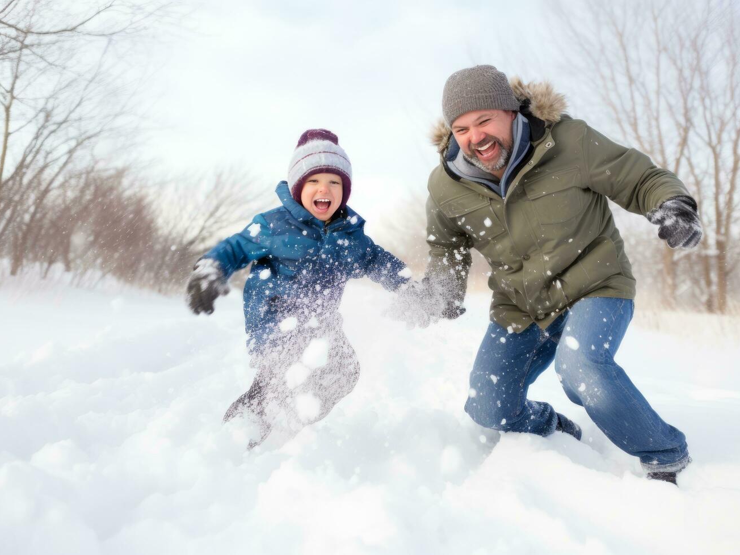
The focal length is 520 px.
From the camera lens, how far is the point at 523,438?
2.24 m

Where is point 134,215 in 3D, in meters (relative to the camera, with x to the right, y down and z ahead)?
(-4.56, -1.21, 10.12)

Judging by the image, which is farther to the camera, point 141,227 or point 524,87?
point 141,227

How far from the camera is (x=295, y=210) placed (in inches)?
98.8

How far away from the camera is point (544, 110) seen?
220 centimetres

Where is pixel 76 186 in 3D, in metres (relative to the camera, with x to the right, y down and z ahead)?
(-4.71, -1.47, 8.39)

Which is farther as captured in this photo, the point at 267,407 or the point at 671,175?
the point at 267,407

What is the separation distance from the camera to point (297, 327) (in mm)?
2586

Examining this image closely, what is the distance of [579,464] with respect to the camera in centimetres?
207

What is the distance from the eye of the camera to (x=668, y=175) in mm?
2086

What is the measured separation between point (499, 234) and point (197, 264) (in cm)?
136

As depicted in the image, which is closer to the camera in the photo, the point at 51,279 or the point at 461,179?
the point at 461,179

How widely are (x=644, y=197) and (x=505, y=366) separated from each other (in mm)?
919

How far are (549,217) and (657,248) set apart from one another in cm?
921

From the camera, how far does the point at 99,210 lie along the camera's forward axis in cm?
894

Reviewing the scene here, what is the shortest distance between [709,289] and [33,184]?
37.3 ft

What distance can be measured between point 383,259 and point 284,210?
573 millimetres

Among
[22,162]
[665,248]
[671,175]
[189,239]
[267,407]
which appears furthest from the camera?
[189,239]

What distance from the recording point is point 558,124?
7.29 ft

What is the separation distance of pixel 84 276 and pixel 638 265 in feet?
33.9

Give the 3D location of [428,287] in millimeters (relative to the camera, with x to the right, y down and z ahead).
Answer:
(295, 50, 2619)

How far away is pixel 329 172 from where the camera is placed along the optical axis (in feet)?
8.62

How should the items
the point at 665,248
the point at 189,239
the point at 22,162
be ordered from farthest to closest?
the point at 189,239 → the point at 665,248 → the point at 22,162
